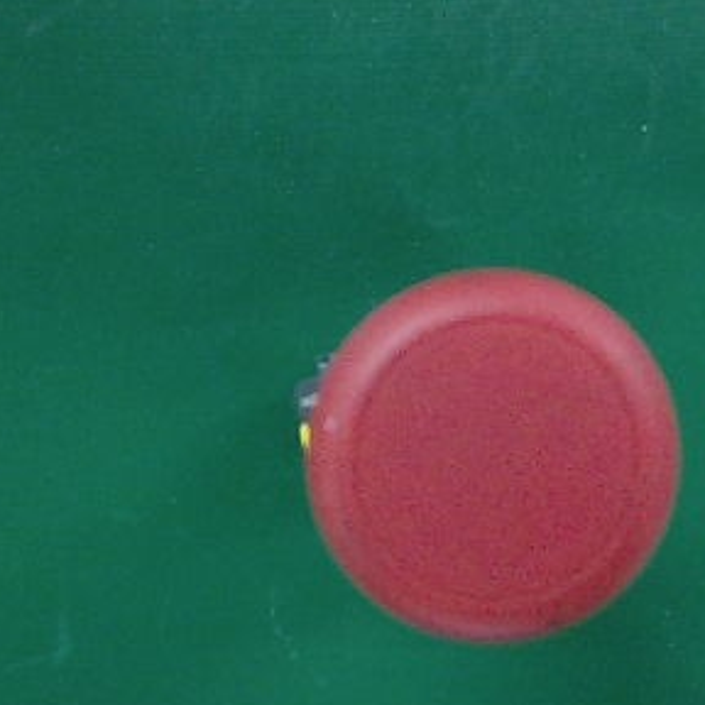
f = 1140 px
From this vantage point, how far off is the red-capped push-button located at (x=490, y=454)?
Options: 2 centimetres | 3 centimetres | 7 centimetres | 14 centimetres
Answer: 14 centimetres
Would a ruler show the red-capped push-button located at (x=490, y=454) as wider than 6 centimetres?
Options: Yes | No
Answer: No
